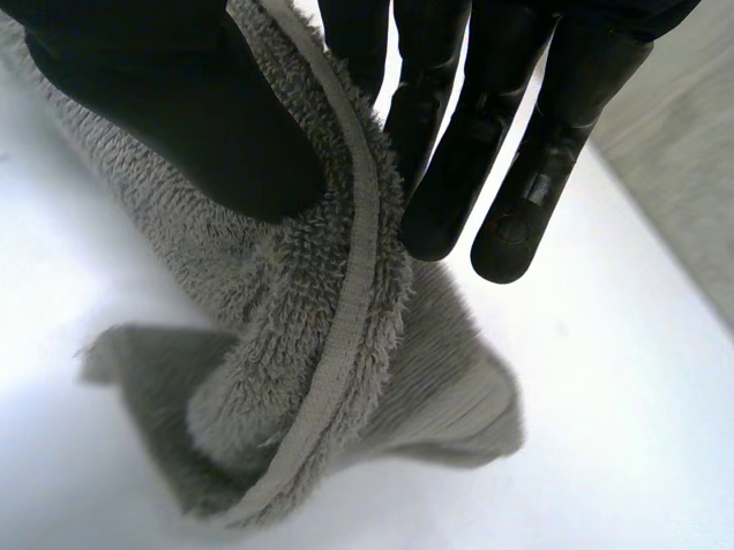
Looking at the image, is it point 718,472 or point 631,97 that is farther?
point 631,97

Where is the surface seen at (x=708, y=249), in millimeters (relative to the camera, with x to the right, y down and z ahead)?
(431, -32, 573)

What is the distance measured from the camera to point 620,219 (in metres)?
0.579

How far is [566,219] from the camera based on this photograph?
0.503 metres

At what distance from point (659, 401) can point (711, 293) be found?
0.259m

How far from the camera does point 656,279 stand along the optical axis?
545mm

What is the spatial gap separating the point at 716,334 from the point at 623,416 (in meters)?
0.280

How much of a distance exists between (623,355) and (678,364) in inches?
3.71

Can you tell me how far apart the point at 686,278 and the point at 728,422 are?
0.670 ft

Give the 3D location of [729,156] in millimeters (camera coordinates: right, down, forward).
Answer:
(435, -143, 542)

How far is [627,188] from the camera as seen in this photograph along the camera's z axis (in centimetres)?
63.2

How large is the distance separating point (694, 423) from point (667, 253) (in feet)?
0.864

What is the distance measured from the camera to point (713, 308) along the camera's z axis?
577 millimetres

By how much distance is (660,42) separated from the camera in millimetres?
576

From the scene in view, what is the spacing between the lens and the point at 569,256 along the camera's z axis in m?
0.465

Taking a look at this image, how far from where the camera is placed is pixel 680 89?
0.567 m

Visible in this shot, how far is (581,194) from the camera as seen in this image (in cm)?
55.9

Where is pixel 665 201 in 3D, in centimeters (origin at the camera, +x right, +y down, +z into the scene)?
(39.5, -9.8, 60.0)

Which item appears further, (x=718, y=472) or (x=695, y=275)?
(x=695, y=275)

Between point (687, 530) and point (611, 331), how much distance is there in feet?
0.546
